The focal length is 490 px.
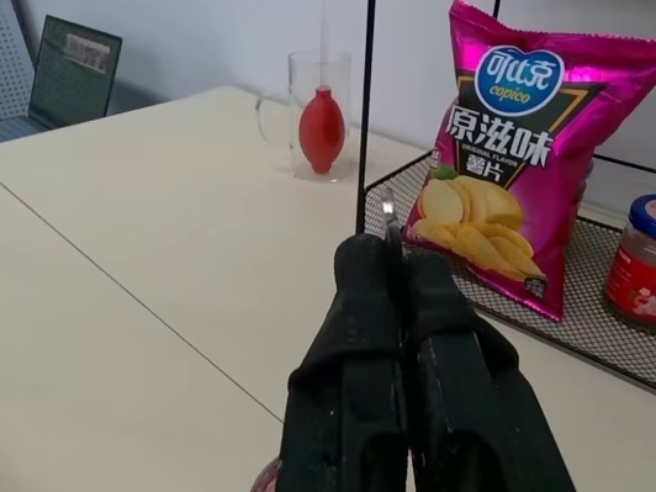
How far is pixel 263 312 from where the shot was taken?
1.167ft

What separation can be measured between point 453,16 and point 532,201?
14.6 centimetres

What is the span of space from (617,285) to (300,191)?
12.15 inches

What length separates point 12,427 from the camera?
273 millimetres

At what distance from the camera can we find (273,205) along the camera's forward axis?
0.494 meters

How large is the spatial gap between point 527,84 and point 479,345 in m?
0.280

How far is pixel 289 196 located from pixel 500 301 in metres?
0.245

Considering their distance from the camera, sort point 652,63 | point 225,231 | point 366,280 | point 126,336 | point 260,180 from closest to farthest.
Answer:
point 366,280
point 652,63
point 126,336
point 225,231
point 260,180

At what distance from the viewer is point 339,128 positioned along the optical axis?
514mm

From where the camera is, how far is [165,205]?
1.608 ft

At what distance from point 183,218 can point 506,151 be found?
0.299 m

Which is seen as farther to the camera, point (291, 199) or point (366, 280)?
point (291, 199)

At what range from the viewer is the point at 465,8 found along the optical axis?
13.23 inches

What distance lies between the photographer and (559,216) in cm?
31.3

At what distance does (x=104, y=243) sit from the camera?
1.407ft

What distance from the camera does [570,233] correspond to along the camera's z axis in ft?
1.074

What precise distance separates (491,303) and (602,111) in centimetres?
14.9

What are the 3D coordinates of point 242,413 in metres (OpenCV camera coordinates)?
(-0.049, 0.097, 0.282)

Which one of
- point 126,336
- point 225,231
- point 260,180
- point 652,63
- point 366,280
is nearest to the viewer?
point 366,280

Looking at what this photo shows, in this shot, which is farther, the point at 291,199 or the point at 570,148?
the point at 291,199

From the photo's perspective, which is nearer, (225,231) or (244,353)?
(244,353)

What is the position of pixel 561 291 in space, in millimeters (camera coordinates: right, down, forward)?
(168, 33, 343)

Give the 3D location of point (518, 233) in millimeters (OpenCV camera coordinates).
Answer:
(129, -8, 325)
